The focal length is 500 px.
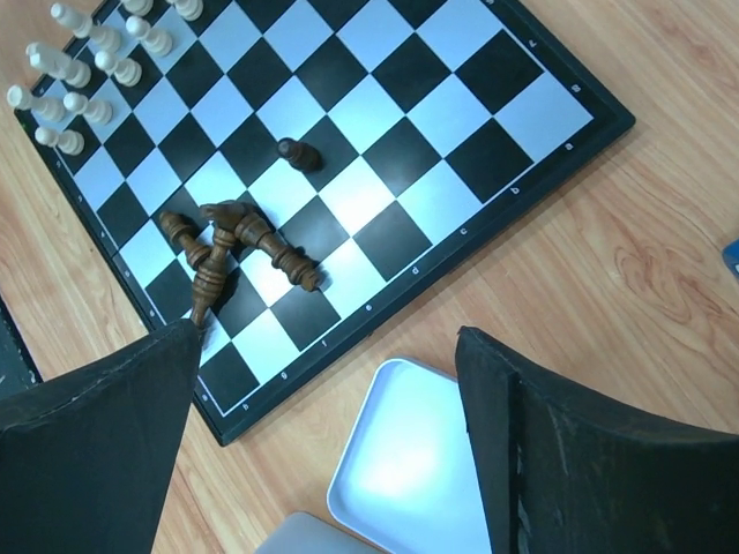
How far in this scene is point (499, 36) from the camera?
25.0 cm

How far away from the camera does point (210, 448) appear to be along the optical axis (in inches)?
12.27

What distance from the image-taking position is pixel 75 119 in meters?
0.324

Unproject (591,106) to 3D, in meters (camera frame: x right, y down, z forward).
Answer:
(0.105, -0.081, 0.239)

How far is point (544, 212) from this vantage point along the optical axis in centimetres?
25.9

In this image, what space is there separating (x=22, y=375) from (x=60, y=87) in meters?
0.212

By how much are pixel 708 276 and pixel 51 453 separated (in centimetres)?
26.8

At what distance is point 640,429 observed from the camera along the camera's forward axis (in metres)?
0.071

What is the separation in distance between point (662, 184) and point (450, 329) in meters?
0.125

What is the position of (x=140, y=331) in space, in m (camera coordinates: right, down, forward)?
(-0.155, 0.037, 0.328)

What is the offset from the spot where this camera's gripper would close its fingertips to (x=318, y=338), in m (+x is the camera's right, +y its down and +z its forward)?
(-0.015, 0.017, 0.126)

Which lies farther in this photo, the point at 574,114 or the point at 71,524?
the point at 574,114

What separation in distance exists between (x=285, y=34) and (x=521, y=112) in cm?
14.1

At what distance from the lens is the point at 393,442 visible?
27.7cm

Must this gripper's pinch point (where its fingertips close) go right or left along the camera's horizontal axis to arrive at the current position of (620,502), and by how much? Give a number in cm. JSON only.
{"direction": "right", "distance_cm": 4.4}

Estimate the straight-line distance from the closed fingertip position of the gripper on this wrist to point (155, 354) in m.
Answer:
0.051

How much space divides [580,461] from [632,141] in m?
0.223

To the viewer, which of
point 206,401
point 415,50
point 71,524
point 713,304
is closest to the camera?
point 71,524

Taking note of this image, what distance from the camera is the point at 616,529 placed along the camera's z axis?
6.5 cm

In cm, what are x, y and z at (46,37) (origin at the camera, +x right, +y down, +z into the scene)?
(-24.1, -17.9, 35.4)

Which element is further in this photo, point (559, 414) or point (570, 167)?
point (570, 167)

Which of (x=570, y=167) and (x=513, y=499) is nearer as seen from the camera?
(x=513, y=499)

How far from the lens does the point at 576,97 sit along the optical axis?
0.789ft

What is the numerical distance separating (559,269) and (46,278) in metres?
0.347

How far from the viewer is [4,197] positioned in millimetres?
363

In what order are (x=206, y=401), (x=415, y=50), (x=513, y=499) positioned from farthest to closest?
1. (x=206, y=401)
2. (x=415, y=50)
3. (x=513, y=499)

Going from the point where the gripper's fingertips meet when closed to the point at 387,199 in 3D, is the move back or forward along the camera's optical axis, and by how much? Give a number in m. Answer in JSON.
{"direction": "forward", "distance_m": 0.116}
